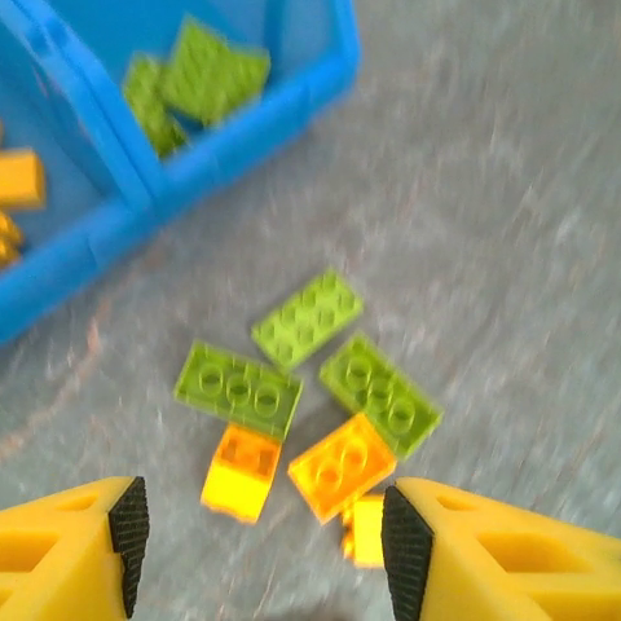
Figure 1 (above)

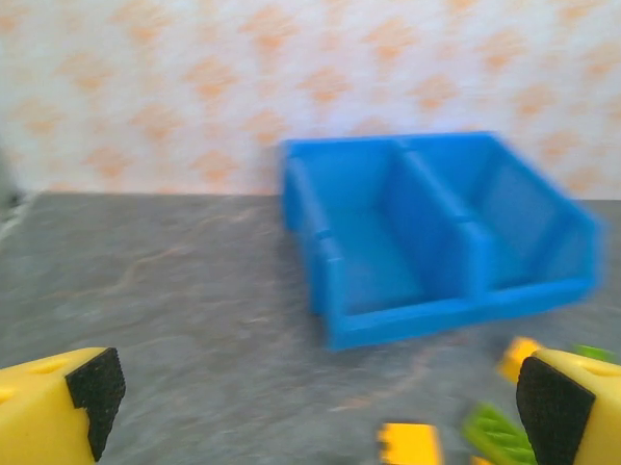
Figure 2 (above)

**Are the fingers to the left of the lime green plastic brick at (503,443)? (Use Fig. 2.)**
Yes.

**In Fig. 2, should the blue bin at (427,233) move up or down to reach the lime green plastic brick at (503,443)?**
Down.

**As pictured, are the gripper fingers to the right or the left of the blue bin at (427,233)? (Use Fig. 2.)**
Left.

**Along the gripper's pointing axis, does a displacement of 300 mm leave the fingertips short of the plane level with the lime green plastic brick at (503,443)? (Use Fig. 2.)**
No.

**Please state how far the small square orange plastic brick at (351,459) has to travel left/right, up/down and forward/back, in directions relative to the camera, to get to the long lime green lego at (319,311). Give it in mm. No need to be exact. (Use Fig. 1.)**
12 mm left; 78 mm up; 35 mm forward.

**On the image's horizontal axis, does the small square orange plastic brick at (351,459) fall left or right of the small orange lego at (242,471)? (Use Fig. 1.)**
Right.

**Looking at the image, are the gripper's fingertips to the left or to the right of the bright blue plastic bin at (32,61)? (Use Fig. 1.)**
Right.

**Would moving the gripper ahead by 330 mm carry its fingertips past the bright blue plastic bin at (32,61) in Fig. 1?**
Yes.

